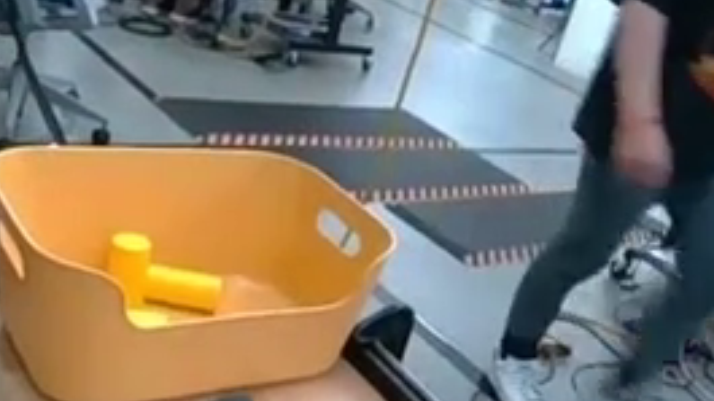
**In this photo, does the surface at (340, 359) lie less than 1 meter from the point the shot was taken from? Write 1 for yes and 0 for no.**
1

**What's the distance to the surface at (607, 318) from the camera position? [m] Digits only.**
3.19

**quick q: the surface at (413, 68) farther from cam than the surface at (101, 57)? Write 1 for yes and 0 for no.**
1

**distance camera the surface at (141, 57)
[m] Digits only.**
4.66

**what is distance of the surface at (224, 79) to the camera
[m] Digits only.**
4.73

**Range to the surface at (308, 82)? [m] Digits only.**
5.11

